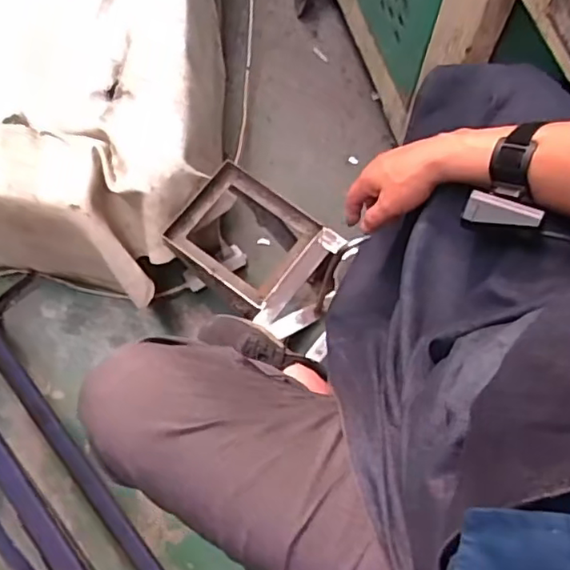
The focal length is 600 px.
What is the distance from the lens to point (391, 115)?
126.6 centimetres

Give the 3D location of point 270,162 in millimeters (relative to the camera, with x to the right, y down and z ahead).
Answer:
(-34, -280, 1360)

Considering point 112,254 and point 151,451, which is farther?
point 112,254

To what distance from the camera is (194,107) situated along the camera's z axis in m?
1.077

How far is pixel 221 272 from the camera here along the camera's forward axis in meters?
1.002

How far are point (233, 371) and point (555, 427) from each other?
313 mm

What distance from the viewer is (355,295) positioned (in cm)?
79.4

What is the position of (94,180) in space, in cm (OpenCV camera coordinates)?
(-31.9, -17.4, 99.7)

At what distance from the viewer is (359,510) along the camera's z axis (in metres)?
0.466

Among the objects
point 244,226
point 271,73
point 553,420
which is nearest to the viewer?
point 553,420

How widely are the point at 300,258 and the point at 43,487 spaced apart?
0.669 meters

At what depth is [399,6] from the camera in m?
1.071

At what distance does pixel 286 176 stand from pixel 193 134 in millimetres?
340

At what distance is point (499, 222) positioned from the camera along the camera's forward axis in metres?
0.540

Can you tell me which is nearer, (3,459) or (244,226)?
(3,459)

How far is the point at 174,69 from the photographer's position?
1.053 m

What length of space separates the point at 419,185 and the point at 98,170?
24.18 inches

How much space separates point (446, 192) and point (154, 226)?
56.4 cm

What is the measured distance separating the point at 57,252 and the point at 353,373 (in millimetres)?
717

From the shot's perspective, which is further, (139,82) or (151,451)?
(139,82)

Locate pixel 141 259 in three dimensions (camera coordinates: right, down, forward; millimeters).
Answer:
(-272, -48, 1131)

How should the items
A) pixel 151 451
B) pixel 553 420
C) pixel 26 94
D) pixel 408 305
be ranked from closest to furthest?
pixel 553 420 → pixel 151 451 → pixel 408 305 → pixel 26 94

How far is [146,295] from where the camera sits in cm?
112.2
